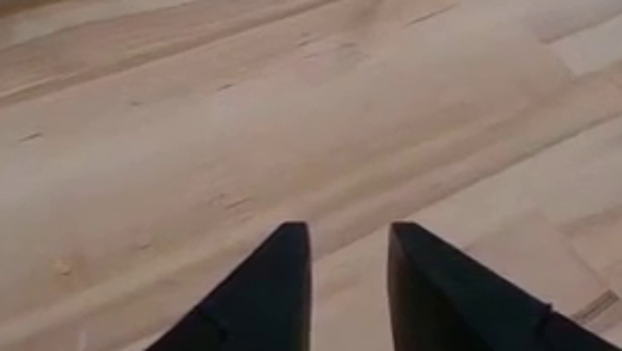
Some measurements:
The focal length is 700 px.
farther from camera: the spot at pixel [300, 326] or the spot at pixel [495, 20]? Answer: The spot at pixel [495, 20] is further.
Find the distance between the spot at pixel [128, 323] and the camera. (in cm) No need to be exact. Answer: It's about 23 cm away.
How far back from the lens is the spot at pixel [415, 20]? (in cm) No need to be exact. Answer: Somewhere near 33 cm.
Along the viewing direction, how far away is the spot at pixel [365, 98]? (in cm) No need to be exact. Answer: Close to 30 cm.
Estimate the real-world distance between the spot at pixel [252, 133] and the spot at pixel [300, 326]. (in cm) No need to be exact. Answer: roughly 20 cm
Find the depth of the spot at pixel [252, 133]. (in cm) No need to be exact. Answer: Estimated at 28 cm.
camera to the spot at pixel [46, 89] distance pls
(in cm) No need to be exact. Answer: Depth: 28 cm.
